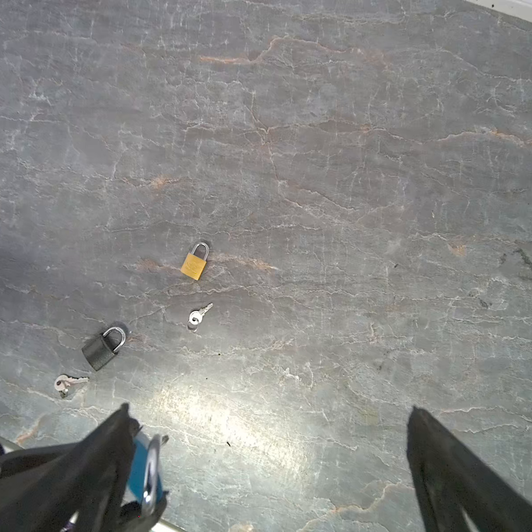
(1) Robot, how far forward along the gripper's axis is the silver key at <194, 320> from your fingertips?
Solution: 23.0 cm
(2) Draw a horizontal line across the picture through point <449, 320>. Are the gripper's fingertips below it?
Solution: yes
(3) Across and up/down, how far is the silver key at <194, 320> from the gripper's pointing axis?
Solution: 8.7 cm to the left; 14.1 cm down
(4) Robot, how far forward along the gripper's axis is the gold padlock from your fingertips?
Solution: 25.8 cm
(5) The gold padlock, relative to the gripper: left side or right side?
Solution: left
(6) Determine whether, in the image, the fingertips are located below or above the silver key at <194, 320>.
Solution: below
